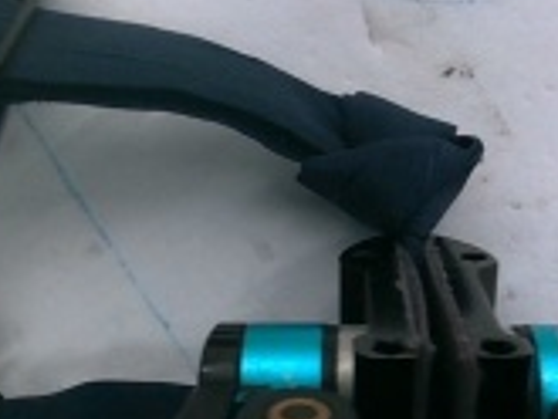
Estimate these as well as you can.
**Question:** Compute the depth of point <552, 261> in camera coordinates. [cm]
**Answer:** 10.8

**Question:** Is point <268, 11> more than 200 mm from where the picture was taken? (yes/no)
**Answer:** no

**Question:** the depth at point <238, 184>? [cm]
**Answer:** 11.8

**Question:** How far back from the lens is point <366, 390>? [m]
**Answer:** 0.073

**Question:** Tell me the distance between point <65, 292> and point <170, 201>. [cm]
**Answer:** 2.2

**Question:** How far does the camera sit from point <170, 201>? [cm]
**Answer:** 12.0

